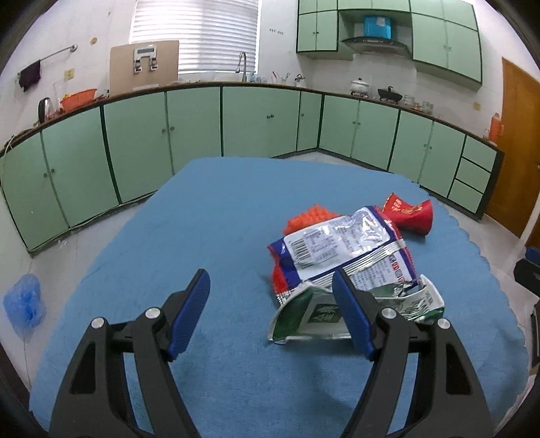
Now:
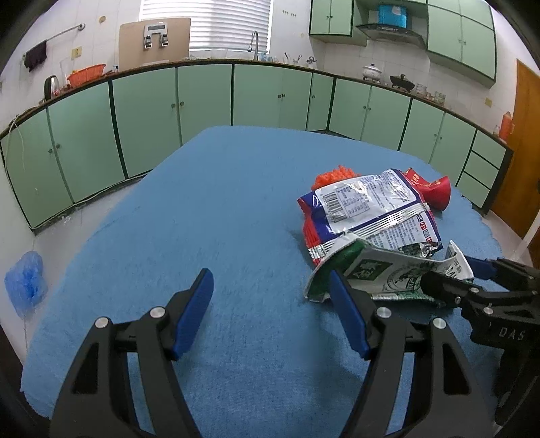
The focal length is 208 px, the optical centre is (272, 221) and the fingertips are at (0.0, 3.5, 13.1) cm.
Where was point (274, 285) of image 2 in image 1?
[244, 328]
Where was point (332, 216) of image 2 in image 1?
[300, 263]
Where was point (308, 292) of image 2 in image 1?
[273, 335]
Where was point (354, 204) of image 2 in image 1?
[322, 250]
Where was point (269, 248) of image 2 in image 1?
[241, 293]
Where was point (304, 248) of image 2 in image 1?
[273, 294]
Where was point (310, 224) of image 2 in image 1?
[278, 271]
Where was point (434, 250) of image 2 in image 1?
[408, 287]
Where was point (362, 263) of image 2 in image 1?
[318, 308]
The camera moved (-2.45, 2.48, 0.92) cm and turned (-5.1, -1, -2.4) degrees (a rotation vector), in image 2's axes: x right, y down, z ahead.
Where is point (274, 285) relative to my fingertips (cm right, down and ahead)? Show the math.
Same point in image 1: (244, 328)
Lens distortion: too large to triangulate
Estimated depth ≈ 14.5 cm
Right of the camera ≈ 0.2 cm
Down from the camera ≈ 4.6 cm
From the fingertips = (right, down, depth) - fingertips = (0.2, 4.6, 14.5) - (0.0, 3.5, 13.1) = (0.2, 1.1, 1.4) cm
Between the fingers? maybe
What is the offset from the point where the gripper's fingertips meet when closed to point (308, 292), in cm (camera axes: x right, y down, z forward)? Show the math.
Same point in image 1: (273, 335)
Lens distortion: noticeable, but triangulation still works here
Without the rotation = (273, 335) rotated by (5.1, 1, 2.4) degrees = (272, 312)
Shift in x = 272 - 308 = -36 px
Pixels from centre = 272 - 272 = 0 px
Depth = (focal length * move right - pixels from centre * move ahead) / shift = (208 * (-2.45) - 0 * 0.92) / (-36) = (-509.6 - 0) / (-36) = -509.6 / (-36) = 14.2 cm
Right of the camera ≈ 2.6 cm
Down from the camera ≈ 5.1 cm
From the fingertips = (right, down, depth) - fingertips = (2.6, 5.1, 14.2) - (0.0, 3.5, 13.1) = (2.6, 1.6, 1.1) cm
Between the fingers? no
